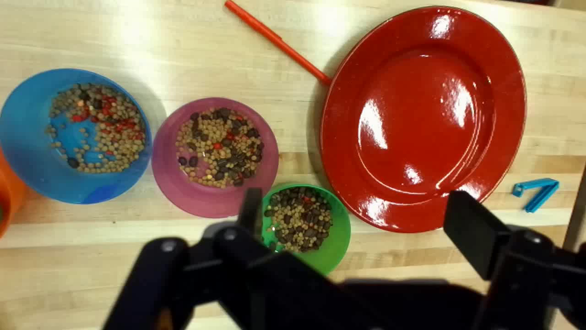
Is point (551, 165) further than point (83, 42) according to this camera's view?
Yes

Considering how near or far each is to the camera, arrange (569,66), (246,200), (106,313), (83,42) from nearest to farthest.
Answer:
(246,200)
(83,42)
(106,313)
(569,66)

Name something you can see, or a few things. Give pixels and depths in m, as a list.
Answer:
- plate (421, 123): 0.392 m
- receiving bowl (208, 202): 0.347 m
- source bowl (27, 138): 0.303 m
- clip (539, 183): 0.442 m
- table (69, 275): 0.367 m
- outermost bowl (13, 185): 0.299 m

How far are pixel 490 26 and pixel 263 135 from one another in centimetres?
26.6

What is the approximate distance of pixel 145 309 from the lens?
3.17 inches

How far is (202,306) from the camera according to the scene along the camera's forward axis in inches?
16.14

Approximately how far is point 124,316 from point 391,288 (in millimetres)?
68

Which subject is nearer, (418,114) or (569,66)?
(418,114)

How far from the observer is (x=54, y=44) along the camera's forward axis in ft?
1.012

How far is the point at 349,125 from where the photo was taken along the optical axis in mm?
369

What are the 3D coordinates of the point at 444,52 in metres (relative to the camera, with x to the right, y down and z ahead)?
(0.166, -0.125, 0.372)

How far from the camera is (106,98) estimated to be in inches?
12.40

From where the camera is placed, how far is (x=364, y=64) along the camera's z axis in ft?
1.144

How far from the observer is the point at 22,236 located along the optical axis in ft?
1.135

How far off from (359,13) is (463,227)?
0.279 metres

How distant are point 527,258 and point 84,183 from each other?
0.355 metres

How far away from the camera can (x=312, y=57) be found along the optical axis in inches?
13.96

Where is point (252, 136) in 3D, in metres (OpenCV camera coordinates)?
(-0.043, -0.030, 0.346)
